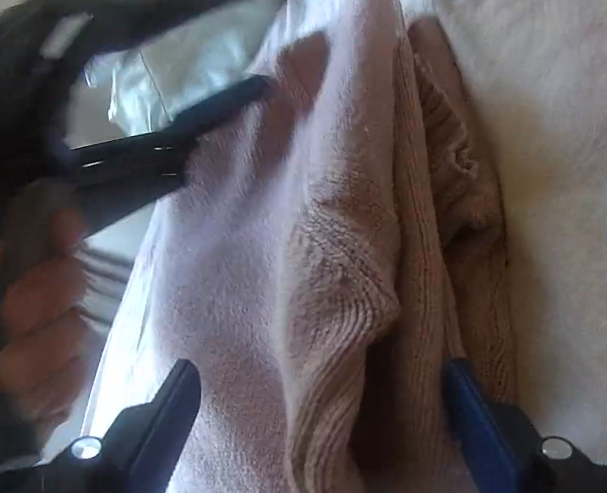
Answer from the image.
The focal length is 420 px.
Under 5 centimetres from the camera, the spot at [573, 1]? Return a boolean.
false

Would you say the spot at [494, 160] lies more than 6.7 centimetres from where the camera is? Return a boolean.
true

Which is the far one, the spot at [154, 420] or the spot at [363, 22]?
spot at [363, 22]

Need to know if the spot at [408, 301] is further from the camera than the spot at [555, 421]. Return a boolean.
true

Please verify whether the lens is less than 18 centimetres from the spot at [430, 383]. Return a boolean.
true

